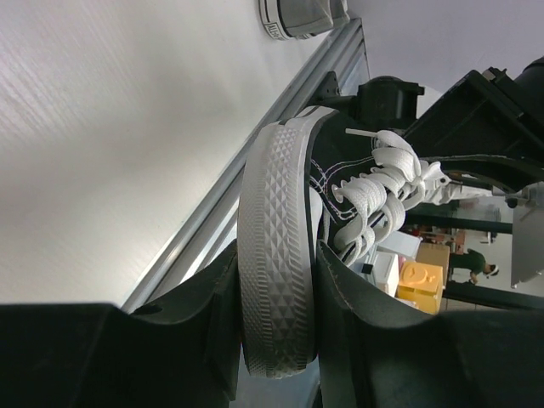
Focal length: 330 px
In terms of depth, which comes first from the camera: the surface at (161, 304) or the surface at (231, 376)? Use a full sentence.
Comparing how far the surface at (161, 304) and the surface at (231, 376) are from the camera, the nearer is the surface at (161, 304).
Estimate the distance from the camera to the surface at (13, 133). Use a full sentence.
The range from the camera to the surface at (13, 133) is 19.1 centimetres.
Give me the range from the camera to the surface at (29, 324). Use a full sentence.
Along the camera's viewing axis, the surface at (29, 324) is 3.3 centimetres out.
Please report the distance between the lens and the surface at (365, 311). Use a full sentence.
Seen from the camera, the surface at (365, 311) lies at a depth of 7.1 centimetres.
